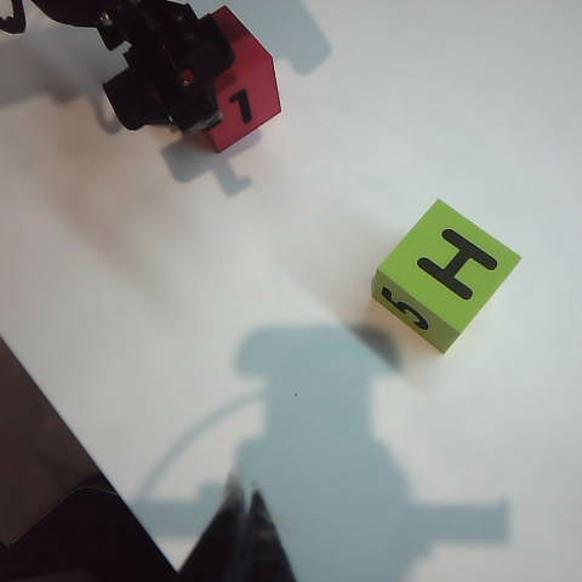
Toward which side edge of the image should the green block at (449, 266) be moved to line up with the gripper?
Left
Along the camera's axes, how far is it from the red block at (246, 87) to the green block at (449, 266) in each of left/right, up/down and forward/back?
Right 4.1 in / down 4.2 in / back 1.9 in
